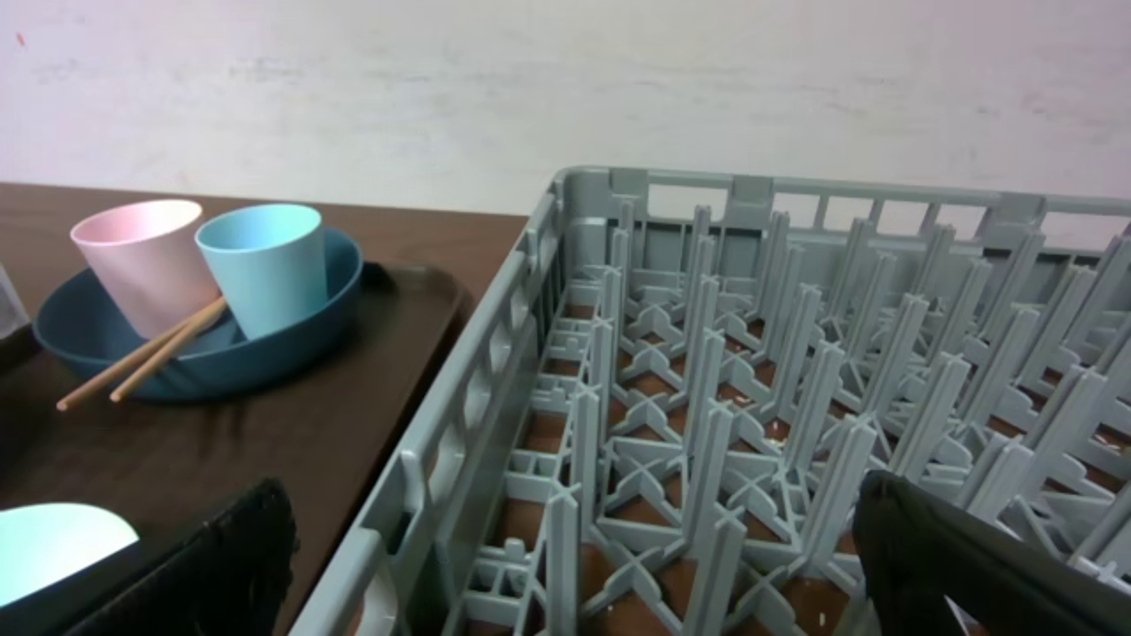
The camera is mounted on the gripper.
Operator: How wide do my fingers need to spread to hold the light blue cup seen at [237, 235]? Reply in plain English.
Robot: To fit around the light blue cup seen at [237, 235], the fingers should spread 6.9 centimeters.
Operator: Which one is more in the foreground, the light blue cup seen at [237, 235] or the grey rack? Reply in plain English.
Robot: Measured from the camera, the closer of the light blue cup seen at [237, 235] and the grey rack is the grey rack.
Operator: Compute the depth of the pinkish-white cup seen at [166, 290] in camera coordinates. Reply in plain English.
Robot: The estimated depth of the pinkish-white cup seen at [166, 290] from the camera is 37.7 centimeters.
